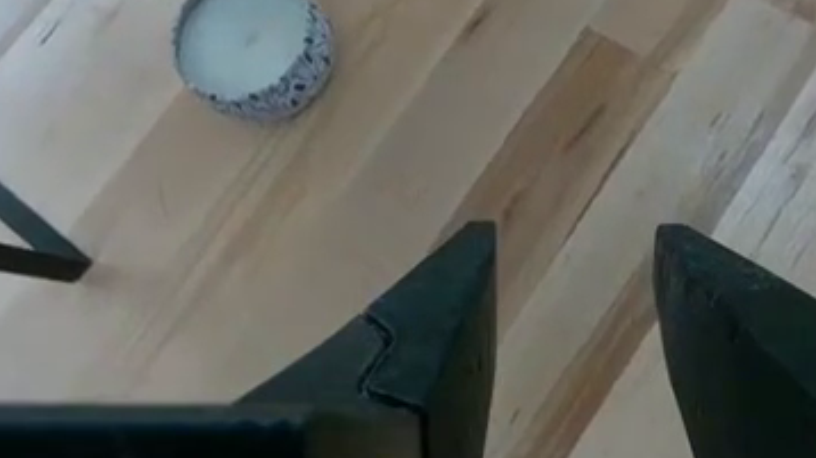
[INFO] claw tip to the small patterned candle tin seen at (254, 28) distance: 22.7 cm
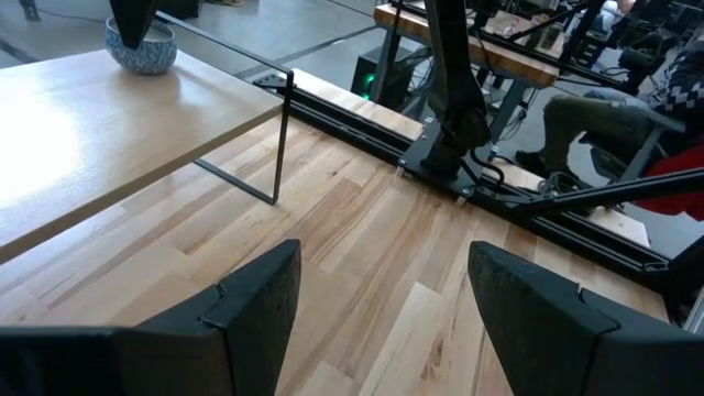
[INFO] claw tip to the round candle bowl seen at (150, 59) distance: 35.1 cm
